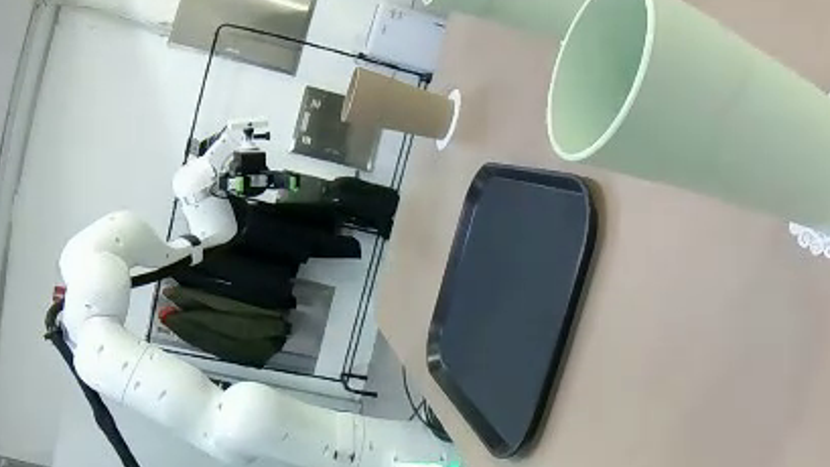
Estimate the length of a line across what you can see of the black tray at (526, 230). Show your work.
Real span ≈ 26.5 cm
Edge pixels: (473, 428), (543, 171)
Apparent span = √((543 - 473)² + (428 - 171)²) = 266 px
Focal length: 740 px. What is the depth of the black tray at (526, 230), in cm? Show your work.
Distance = focal length · real span / apparent span = 740 · 26.5 / 266 = 73.7 cm
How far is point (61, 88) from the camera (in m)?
3.95
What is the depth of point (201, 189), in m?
1.40
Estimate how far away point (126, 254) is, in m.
1.24
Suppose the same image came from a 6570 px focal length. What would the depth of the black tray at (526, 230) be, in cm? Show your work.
Distance = focal length · real span / apparent span = 6570 · 26.5 / 266 = 654.5 cm
